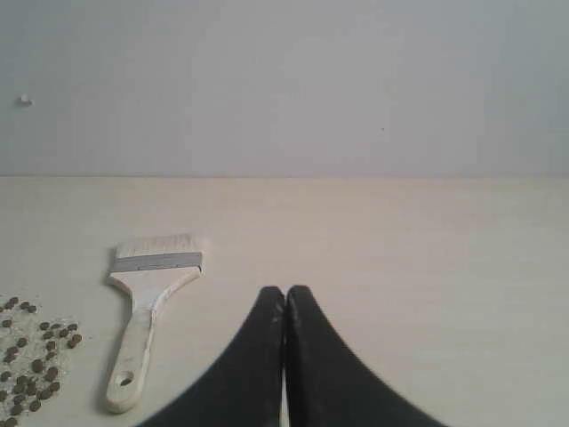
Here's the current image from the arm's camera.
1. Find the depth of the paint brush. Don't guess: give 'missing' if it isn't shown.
Approx. 42.8 centimeters
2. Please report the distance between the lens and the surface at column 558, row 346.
Approx. 37.7 centimeters
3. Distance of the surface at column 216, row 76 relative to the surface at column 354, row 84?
Approx. 19.6 centimeters
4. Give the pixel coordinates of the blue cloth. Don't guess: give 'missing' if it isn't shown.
missing
